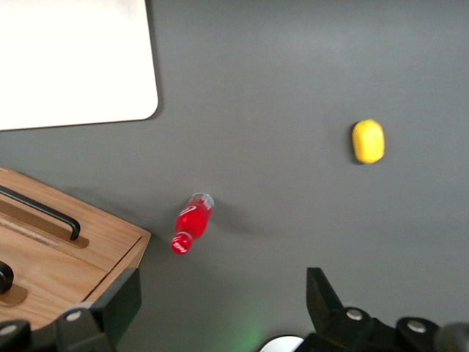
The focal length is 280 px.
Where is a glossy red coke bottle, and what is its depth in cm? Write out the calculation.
Pixel: (193, 219)
Edges: (178, 217), (204, 230)
Apparent size = sqrt((204 - 178)^2 + (230 - 217)^2) = 29 px
Physical size: about 4.9 cm
Distance from the camera = focal length * physical size / apparent size = 280 * 4.9 / 29 = 47.3 cm
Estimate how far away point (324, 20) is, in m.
0.504
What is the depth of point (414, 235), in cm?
59.7
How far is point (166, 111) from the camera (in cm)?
54.4
